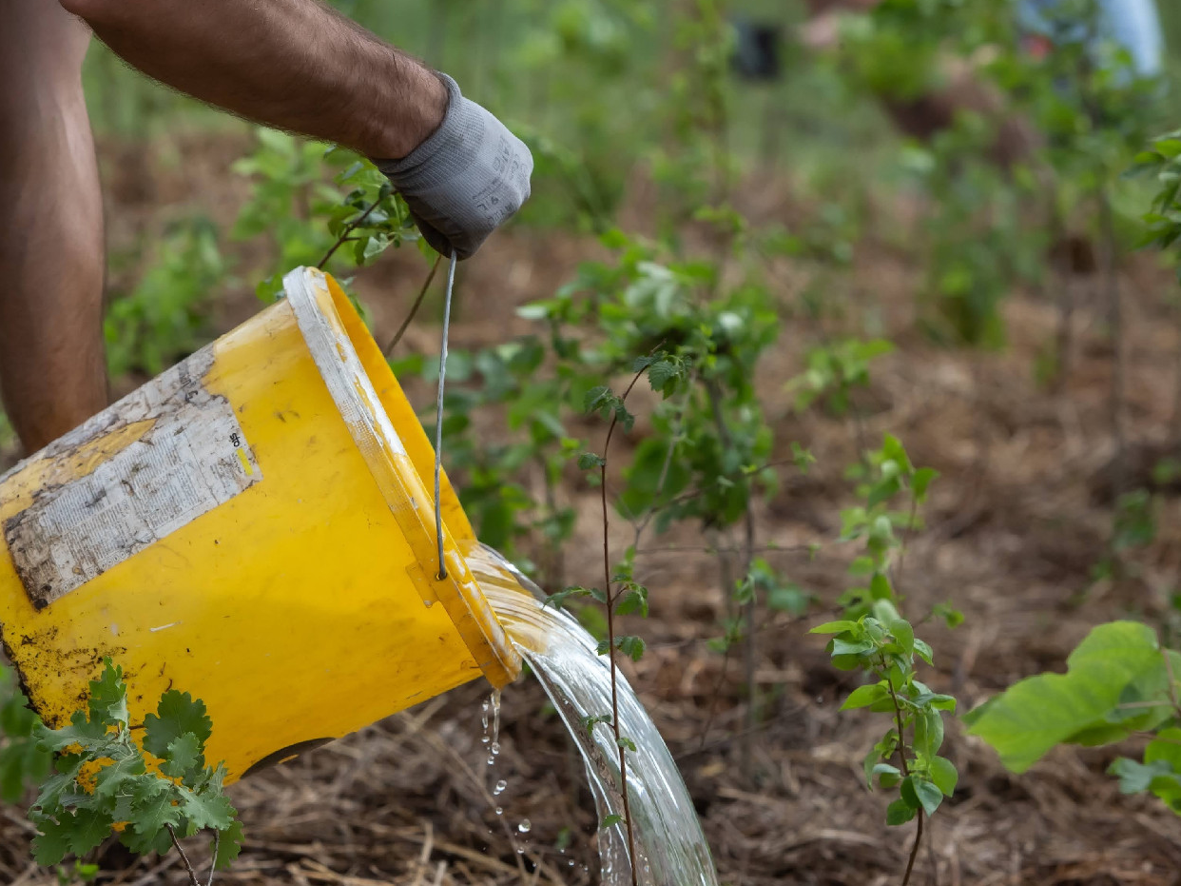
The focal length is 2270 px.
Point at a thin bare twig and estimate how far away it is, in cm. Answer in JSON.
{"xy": [615, 725], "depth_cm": 129.8}
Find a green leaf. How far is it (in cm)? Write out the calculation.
Location: (1068, 695)
Endpoints: (990, 744), (1155, 638)
Size in the image = √((1155 − 990)² + (744 − 638)²) = 196 px
True size ≈ 11.0 cm
Depth = focal length × true size / size in the image = 2270 × 11.0 / 196 = 127.4 cm
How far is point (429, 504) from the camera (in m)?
1.290
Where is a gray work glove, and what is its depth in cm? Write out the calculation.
Location: (461, 177)
Endpoints: (442, 255), (478, 105)
Size in the image = √((478 − 442)² + (255 − 105)²) = 154 px
True size ≈ 9.0 cm
Depth = focal length × true size / size in the image = 2270 × 9.0 / 154 = 132.7 cm
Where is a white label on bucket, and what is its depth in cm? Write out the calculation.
Location: (134, 485)
Endpoints: (22, 580), (229, 405)
Size in the image = √((229 − 22)² + (580 − 405)²) = 271 px
True size ≈ 15.7 cm
Depth = focal length × true size / size in the image = 2270 × 15.7 / 271 = 131.5 cm
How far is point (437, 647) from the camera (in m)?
1.331
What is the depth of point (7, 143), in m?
1.540
